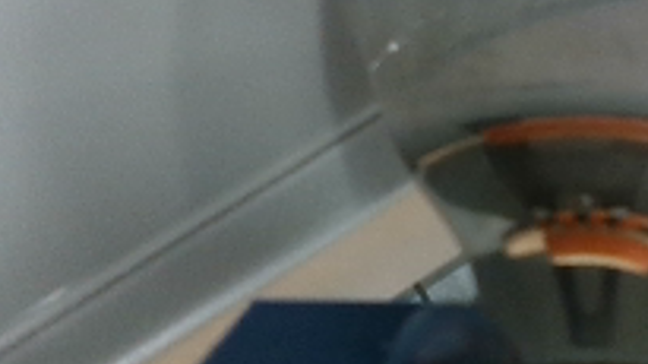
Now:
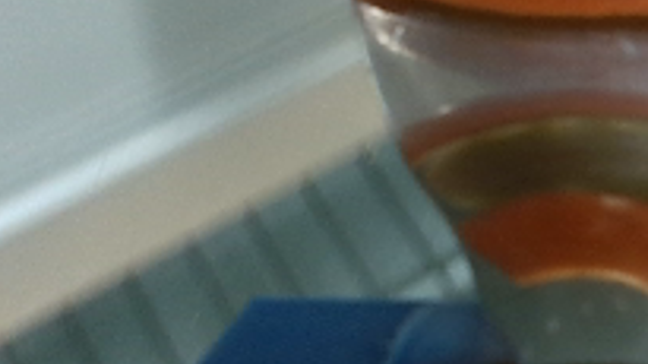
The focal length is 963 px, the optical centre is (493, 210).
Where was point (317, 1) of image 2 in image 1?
[363, 140]
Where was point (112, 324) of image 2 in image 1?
hidden
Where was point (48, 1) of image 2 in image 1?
out of view
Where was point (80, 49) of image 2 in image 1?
[34, 226]
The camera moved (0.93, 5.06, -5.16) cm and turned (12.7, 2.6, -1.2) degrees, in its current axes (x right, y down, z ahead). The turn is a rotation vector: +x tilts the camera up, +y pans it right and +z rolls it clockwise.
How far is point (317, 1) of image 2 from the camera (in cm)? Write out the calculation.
Same point in image 1: (363, 140)
Lens distortion: small
With the camera's turn undone = (363, 140) rotated by (-12.7, -2.6, 1.2) degrees = (316, 352)
Disparity in y = 352 - 1 = 351 px
Pixels from centre = 352 - 210 = 142 px
Depth = (focal length * move down - pixels from centre * move ahead) / disparity = (963 * 5.06 - 142 * (-5.16)) / 351 = (4872.78 - (-732.72)) / 351 = 5605.5 / 351 = 16.0 cm
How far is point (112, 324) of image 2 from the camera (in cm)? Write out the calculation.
Same point in image 1: hidden, so can't triangulate
Depth: about 25.8 cm
